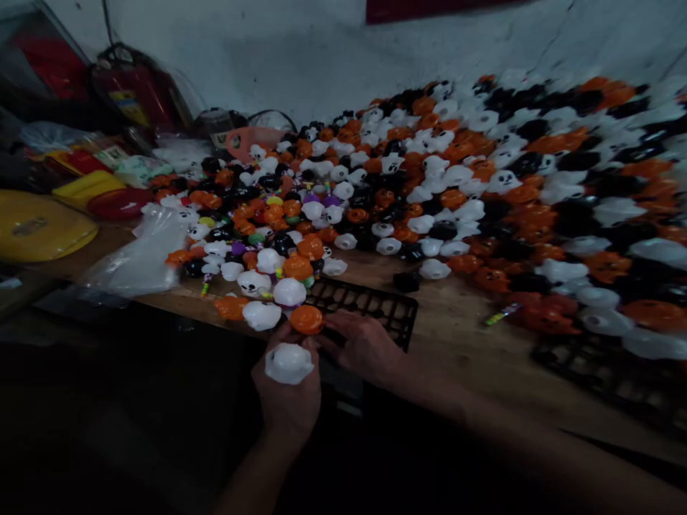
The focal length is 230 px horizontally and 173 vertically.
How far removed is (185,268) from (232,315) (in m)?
0.210

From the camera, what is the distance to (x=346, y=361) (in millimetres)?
244

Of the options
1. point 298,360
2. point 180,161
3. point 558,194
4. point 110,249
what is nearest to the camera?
point 298,360

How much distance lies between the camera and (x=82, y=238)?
1.285 feet

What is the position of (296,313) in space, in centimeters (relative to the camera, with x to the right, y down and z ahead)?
(-4.8, 7.6, 22.2)

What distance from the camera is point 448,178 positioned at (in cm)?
40.2

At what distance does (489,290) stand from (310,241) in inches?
10.91

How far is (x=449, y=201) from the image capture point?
0.408 metres

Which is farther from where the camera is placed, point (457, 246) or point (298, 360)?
point (457, 246)

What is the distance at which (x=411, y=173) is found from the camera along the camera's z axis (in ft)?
1.438

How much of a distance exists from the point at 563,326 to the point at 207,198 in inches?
23.13

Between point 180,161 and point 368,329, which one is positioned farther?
point 180,161

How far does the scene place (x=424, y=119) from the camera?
1.478 ft

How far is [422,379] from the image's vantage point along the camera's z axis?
0.761 feet

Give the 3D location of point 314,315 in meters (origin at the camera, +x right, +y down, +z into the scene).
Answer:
(-0.030, 0.076, 0.223)

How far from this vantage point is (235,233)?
41.4cm

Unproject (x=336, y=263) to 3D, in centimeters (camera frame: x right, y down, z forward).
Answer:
(-1.4, 1.4, 37.2)

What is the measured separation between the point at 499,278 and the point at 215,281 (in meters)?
0.441

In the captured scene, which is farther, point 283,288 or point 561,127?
point 561,127

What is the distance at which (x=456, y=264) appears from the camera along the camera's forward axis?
0.380 meters

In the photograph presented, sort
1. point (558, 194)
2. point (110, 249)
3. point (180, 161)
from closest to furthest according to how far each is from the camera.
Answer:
point (558, 194) → point (110, 249) → point (180, 161)

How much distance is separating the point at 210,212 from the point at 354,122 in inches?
17.60

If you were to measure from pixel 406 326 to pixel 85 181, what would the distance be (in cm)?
87.4
